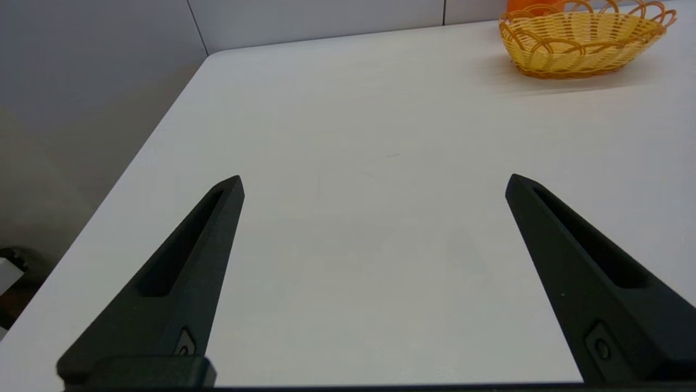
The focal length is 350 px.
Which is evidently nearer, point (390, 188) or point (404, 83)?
point (390, 188)

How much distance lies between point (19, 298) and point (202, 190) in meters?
1.263

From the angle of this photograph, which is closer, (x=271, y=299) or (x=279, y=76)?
(x=271, y=299)

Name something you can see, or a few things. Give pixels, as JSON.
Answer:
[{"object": "basket", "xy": [584, 40]}]

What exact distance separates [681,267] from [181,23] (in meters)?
0.686

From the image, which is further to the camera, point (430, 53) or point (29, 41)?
point (29, 41)

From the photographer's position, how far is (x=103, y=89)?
2.133ft

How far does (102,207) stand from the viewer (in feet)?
1.062

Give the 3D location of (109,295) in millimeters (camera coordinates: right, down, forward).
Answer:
(-175, 68, 249)

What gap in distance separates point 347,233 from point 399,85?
0.802 ft

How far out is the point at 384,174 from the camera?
314 millimetres

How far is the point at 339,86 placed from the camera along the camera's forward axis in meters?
0.452

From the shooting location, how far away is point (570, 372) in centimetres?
18.1

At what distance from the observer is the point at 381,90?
432 millimetres

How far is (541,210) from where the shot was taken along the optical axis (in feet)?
0.328

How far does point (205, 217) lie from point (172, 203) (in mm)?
249

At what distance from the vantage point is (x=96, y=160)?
30.19 inches

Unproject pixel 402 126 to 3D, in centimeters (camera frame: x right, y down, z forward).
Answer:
(5.2, -7.8, 36.8)
